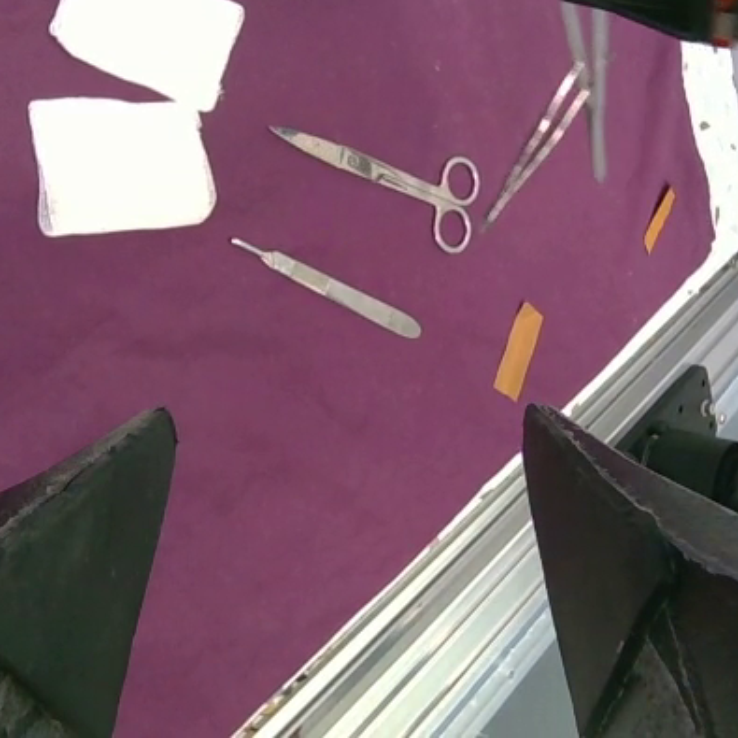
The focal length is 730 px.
Assess: is the small white gauze square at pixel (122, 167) too wide for a finger spread of 0.032 m? yes
Keeping the camera still, which direction would the small white gauze square have to move to be centred left-to-right in the image? Answer left or right. right
